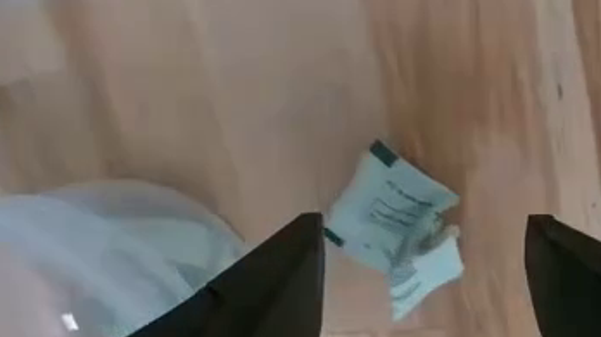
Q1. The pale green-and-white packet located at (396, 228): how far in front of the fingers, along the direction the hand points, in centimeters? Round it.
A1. 2 cm

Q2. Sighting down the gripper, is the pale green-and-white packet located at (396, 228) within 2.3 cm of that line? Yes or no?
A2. Yes

